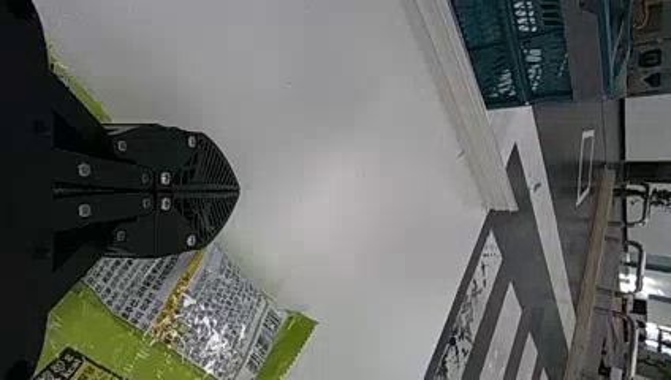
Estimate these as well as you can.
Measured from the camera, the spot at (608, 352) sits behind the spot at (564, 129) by 332.8 centimeters.
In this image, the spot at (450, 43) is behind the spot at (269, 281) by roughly 12.6 centimeters.
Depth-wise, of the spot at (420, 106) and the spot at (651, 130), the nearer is the spot at (420, 106).
